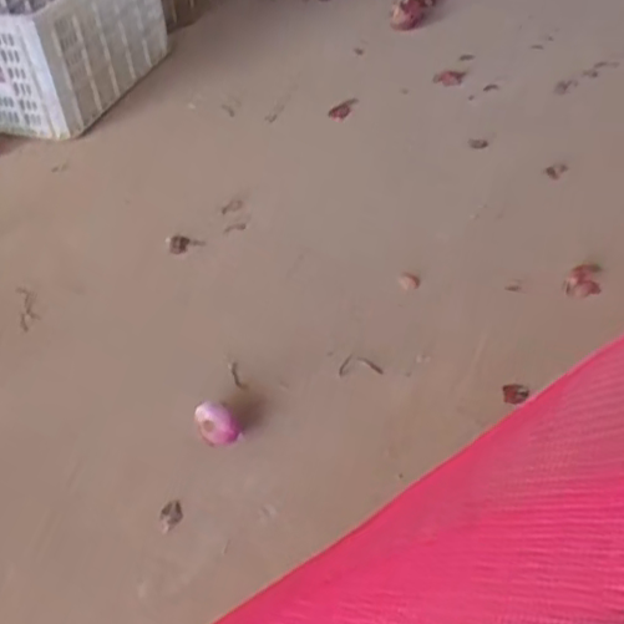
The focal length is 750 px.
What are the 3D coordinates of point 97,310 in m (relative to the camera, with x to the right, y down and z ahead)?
(-0.360, -0.002, 1.247)

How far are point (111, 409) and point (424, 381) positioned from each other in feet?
1.504

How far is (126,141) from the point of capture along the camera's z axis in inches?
66.04

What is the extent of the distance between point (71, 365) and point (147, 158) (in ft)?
2.094

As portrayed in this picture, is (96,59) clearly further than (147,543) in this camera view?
Yes

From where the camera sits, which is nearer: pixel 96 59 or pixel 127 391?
pixel 127 391

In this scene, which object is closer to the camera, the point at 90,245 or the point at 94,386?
the point at 94,386

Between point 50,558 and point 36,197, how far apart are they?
0.828 metres

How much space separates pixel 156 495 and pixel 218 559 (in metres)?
0.123

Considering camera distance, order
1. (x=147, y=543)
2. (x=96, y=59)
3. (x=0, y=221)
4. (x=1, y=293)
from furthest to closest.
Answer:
(x=96, y=59) → (x=0, y=221) → (x=1, y=293) → (x=147, y=543)

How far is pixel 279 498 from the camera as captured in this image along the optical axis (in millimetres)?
990

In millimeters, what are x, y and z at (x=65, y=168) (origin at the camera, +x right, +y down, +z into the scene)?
(-524, -304, 1577)

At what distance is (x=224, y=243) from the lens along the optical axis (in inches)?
54.85

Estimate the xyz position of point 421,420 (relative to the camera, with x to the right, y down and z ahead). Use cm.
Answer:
(15.5, 15.4, 106.2)

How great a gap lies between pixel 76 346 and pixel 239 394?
0.952 feet

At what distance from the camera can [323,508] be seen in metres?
0.988

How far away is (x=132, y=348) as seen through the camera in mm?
1165

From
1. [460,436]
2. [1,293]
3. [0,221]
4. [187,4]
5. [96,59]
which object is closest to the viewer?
[460,436]

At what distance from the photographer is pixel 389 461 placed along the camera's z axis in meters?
1.016

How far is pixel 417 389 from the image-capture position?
1.092m

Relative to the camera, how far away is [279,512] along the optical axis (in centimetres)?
98.0

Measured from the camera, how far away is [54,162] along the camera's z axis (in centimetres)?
159.1

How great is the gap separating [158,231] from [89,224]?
0.158 metres
